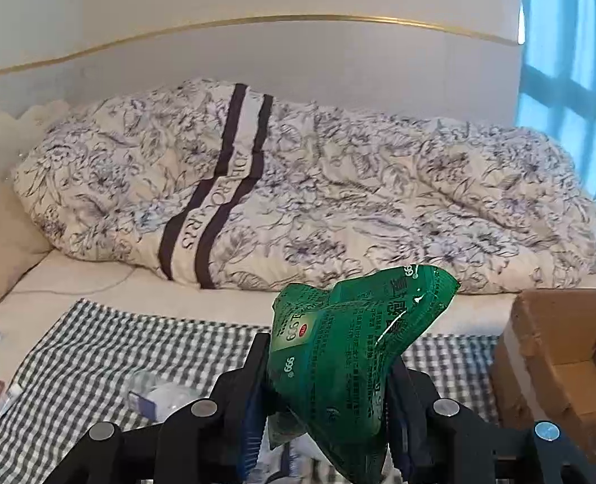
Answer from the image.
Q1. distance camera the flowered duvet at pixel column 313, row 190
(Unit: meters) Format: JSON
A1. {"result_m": 0.859}

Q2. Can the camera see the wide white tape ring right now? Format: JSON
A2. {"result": false}

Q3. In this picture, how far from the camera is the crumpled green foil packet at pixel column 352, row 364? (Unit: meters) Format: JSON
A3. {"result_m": 0.080}

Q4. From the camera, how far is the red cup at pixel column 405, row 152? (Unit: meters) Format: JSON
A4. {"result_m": null}

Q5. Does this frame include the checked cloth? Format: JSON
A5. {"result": true}

